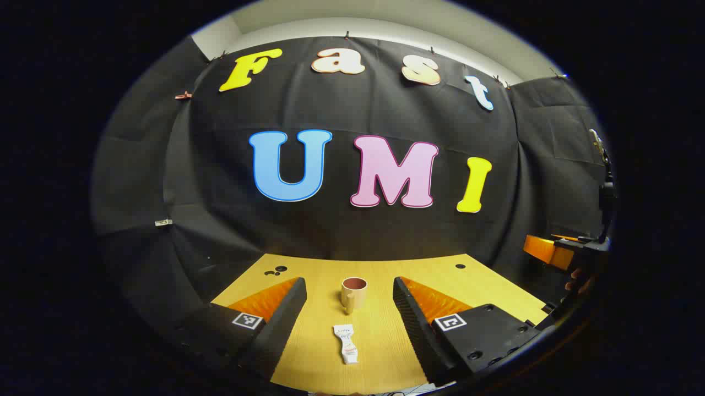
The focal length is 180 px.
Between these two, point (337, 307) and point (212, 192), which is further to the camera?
point (212, 192)

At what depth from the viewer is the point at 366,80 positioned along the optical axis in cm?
57.5

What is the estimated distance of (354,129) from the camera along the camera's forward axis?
62.0cm

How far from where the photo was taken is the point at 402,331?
0.35 m

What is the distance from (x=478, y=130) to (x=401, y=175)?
50.3cm

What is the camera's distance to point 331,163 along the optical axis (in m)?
0.65

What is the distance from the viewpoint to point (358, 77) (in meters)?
0.57

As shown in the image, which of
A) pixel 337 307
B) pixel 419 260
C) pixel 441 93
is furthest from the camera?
pixel 419 260

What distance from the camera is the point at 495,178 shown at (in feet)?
2.21

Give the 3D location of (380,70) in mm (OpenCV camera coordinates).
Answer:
(124, -654, 559)

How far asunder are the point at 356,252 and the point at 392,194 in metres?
0.33

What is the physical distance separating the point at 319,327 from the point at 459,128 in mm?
995

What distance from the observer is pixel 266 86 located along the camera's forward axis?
1.810 ft

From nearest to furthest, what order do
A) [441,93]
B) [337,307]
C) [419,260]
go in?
[337,307], [441,93], [419,260]

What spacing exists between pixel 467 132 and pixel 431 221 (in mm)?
506

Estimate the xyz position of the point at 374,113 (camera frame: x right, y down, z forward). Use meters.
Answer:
(0.088, -0.397, 0.608)

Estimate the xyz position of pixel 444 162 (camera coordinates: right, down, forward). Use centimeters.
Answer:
(39.2, -19.0, 65.6)

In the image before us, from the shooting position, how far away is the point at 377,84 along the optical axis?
0.58 meters

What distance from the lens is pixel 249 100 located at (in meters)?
0.56

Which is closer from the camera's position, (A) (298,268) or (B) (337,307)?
(B) (337,307)

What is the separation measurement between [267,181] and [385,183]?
1.525ft

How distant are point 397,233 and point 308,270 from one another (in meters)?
0.43

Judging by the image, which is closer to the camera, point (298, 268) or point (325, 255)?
point (298, 268)
